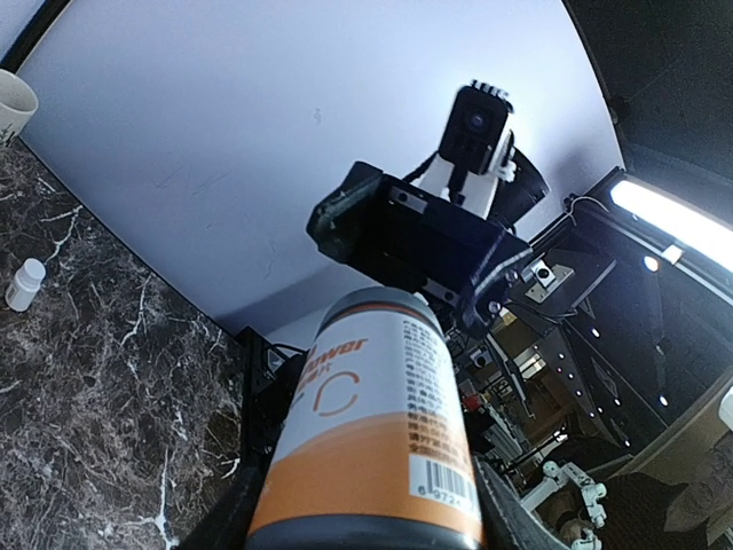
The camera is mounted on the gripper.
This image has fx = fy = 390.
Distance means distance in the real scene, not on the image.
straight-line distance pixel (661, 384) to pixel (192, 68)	539 cm
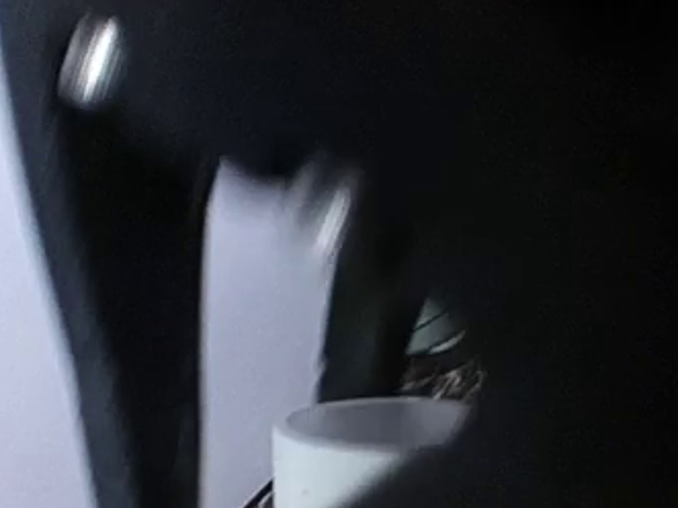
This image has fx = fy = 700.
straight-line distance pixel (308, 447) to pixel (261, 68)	4 cm
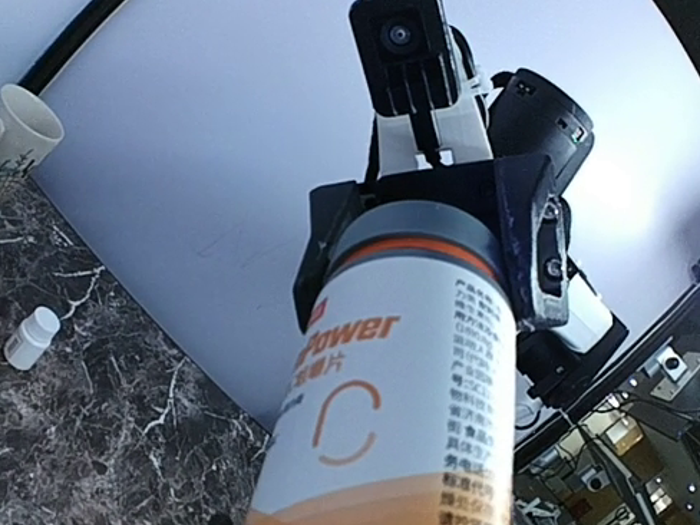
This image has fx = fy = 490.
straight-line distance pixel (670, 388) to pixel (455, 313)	87 cm
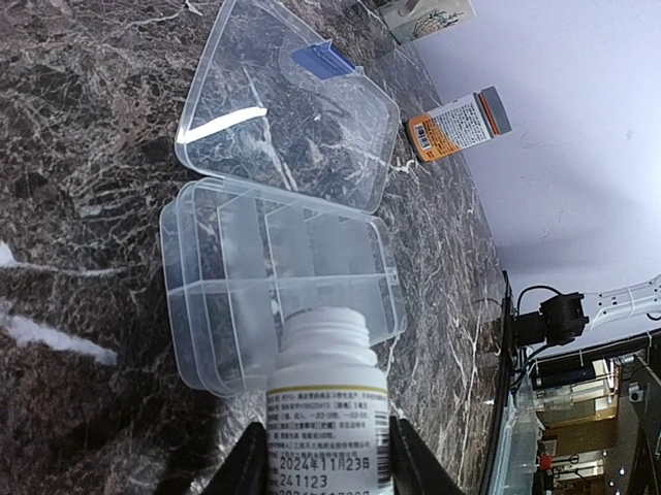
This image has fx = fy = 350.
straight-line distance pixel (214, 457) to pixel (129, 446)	3 cm
